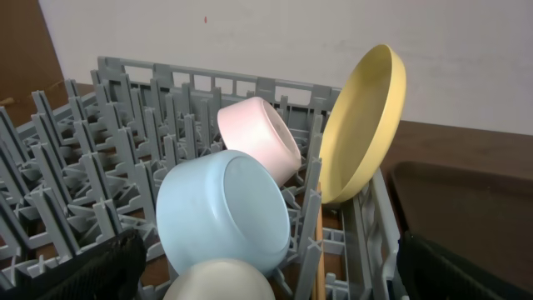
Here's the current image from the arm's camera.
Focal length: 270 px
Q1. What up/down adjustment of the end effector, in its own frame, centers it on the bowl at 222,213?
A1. It's 44 mm down in the gripper's frame.

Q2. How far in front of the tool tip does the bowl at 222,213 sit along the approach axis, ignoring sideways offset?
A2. Approximately 71 mm.

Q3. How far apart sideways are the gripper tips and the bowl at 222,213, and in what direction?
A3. My estimate is 29 mm to the left.

